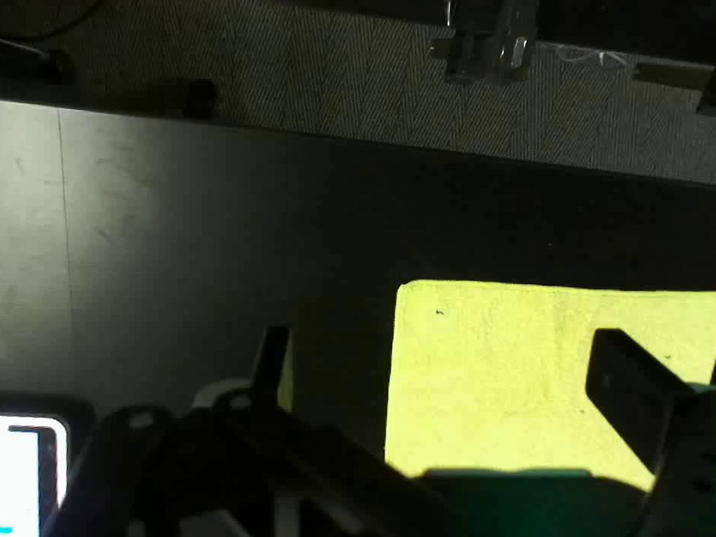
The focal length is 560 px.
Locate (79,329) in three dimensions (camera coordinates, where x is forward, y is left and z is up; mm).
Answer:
(570, 291, -64)

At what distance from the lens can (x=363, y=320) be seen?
23.10 inches

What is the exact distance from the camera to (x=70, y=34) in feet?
3.51

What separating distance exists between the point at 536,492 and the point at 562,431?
1.966ft

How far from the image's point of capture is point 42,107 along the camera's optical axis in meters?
0.48

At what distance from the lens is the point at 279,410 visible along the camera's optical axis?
0.369 ft

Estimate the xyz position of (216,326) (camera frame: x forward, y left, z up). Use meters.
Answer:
(0.579, 0.149, -0.061)

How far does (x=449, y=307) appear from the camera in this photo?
581 millimetres

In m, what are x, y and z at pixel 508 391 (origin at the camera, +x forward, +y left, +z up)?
(0.620, -0.165, -0.136)

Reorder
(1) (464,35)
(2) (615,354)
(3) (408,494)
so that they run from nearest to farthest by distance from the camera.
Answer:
(3) (408,494), (2) (615,354), (1) (464,35)

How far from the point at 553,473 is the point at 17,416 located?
1.967 ft

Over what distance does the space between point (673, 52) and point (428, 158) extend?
22.0 centimetres

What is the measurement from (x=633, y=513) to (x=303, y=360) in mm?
526

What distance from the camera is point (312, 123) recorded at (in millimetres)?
1190

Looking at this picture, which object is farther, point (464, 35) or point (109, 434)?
point (464, 35)

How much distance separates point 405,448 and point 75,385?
376 millimetres

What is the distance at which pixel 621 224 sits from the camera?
55.7 cm

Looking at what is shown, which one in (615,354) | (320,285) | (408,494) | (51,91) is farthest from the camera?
(51,91)

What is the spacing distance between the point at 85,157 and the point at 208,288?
168 millimetres

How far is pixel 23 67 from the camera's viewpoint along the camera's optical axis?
1.03 m

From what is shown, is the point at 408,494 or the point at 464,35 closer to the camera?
the point at 408,494

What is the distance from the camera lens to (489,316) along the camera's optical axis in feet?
1.92

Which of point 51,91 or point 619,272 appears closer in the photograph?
point 619,272
